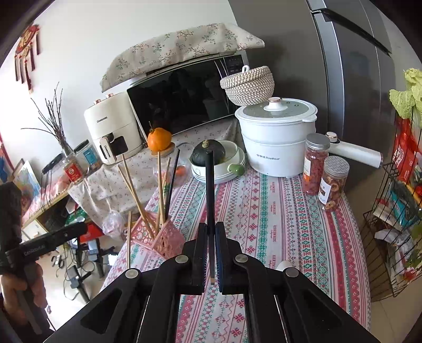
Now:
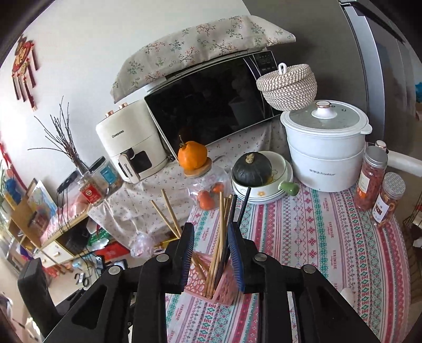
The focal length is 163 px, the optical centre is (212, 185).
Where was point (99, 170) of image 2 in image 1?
[83, 151]
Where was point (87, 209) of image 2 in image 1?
[68, 187]
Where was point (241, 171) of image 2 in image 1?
[197, 153]
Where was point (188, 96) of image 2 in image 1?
[163, 91]
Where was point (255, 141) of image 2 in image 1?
[221, 134]
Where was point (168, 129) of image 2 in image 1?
[143, 118]
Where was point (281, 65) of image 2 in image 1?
[245, 67]
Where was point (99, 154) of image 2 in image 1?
[84, 138]
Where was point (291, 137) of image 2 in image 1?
[242, 126]
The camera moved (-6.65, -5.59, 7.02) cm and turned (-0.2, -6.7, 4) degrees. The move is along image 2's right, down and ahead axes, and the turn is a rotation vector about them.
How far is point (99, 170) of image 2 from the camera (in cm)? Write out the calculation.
In image 1: (83, 151)
Lens distortion: too large to triangulate
Estimated depth ≈ 56.2 cm
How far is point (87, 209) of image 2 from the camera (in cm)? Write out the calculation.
In image 1: (68, 187)
Lens distortion: too large to triangulate
Estimated depth ≈ 63.0 cm
